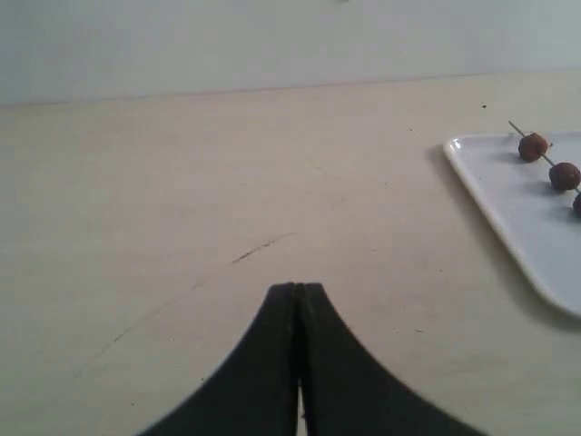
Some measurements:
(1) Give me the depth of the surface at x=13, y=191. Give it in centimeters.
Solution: 47 cm
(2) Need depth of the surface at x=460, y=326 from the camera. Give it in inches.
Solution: 12 in
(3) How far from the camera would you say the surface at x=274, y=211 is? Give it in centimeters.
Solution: 42 cm
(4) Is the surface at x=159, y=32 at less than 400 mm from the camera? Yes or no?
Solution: no
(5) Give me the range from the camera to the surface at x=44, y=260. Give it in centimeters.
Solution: 38 cm
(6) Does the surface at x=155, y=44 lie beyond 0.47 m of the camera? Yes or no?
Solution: yes
